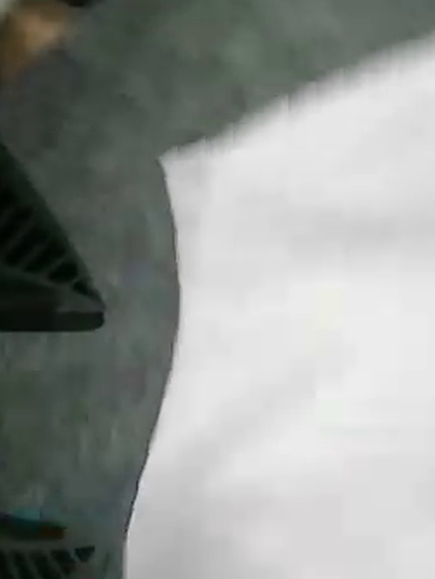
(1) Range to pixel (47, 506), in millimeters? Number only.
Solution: 205
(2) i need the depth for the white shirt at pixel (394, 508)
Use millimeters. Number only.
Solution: 163
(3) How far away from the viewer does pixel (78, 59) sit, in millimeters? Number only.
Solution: 230
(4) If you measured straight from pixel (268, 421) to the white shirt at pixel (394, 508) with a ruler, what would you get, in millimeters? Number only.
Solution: 35
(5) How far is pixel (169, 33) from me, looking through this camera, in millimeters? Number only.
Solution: 216
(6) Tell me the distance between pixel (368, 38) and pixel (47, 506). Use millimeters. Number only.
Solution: 142
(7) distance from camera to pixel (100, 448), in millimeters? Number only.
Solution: 201
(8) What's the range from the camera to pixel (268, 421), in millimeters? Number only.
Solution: 181
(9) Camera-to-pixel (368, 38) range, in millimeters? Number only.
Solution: 189
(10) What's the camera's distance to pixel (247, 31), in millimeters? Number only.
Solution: 205
